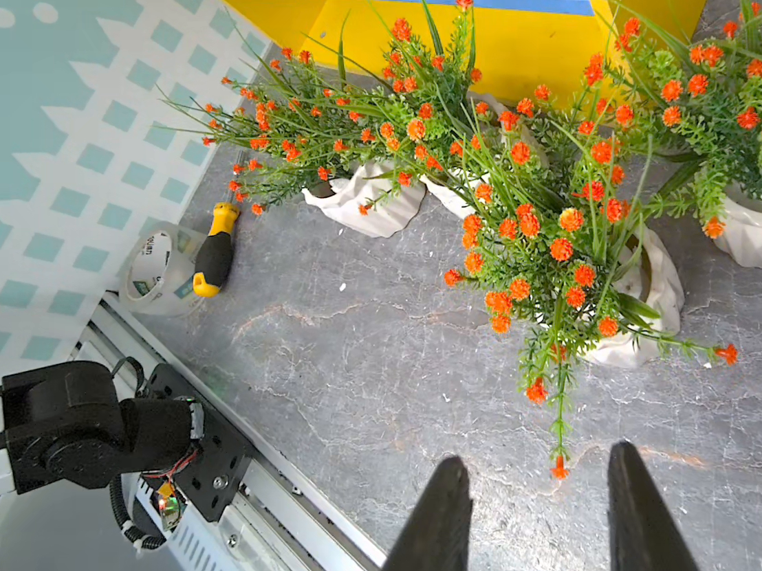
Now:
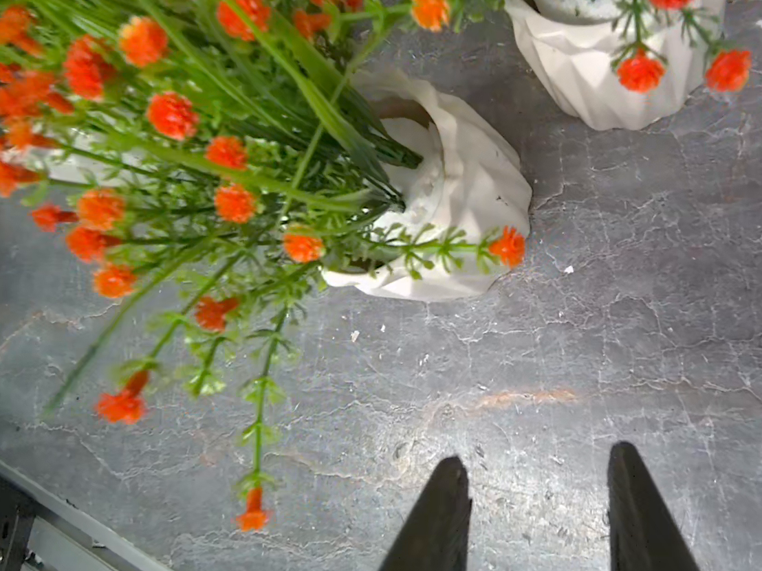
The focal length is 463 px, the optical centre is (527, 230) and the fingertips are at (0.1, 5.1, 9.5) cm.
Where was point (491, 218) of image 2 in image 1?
[668, 319]
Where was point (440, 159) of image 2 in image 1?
[644, 274]
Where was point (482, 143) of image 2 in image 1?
[669, 266]
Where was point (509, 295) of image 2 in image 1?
[657, 374]
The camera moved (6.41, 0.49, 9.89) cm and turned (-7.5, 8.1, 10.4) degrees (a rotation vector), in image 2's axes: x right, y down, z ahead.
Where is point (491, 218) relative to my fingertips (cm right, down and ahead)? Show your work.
Same point in image 1: (668, 319)
Lens distortion: small
Without the rotation = (668, 319) rotated by (7.5, -8.1, -10.4) degrees = (606, 236)
Disparity in x = 606 − 491 = 115 px
Pixels from centre = 606 − 527 = 79 px
Depth = (focal length × move right − pixels from centre × move ahead) / disparity = (463 × 6.41 − 79 × 9.89) / 115 = (2967.83 − 781.31) / 115 = 2186.52 / 115 = 19.0 cm
Right of the camera = (x − centre x) × depth / focal length = (491 − 527) × 19.0 / 463 = -1.5 cm
Down from the camera = (y − centre y) × depth / focal length = (218 − 230) × 19.0 / 463 = -0.5 cm
Offset = (right, down, depth) − fingertips = (-1.5, -0.5, 19.0) − (0.1, 5.1, 9.5) = (-1.6, -5.6, 9.5) cm
Between the fingers? no
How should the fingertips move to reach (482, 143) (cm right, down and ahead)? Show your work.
Same point in image 1: (669, 266)
Lens distortion: small
Without the rotation = (669, 266) rotated by (7.5, -8.1, -10.4) degrees = (599, 186)
Disparity in x = 599 − 482 = 117 px
Pixels from centre = 599 − 527 = 72 px
Depth = (focal length × move right − pixels from centre × move ahead) / disparity = (463 × 6.41 − 72 × 9.89) / 117 = (2967.83 − 712.08) / 117 = 2255.75 / 117 = 19.3 cm
Right of the camera ≈ -1.9 cm
Down from the camera ≈ -3.4 cm
Offset = (right, down, depth) − fingertips = (-1.9, -3.4, 19.3) − (0.1, 5.1, 9.5) = (-2.0, -8.5, 9.8) cm
Between the fingers? no
